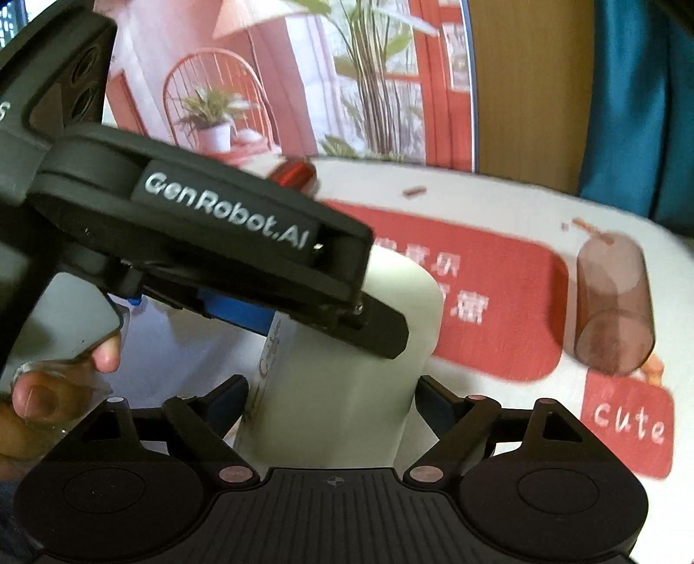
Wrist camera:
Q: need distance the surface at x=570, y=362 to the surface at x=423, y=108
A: 59.9 centimetres.
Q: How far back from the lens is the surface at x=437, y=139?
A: 61.5 centimetres.
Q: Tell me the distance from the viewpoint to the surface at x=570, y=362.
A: 18.8 centimetres.
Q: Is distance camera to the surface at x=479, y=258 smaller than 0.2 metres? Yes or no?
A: No.
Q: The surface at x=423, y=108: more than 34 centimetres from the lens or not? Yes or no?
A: Yes.
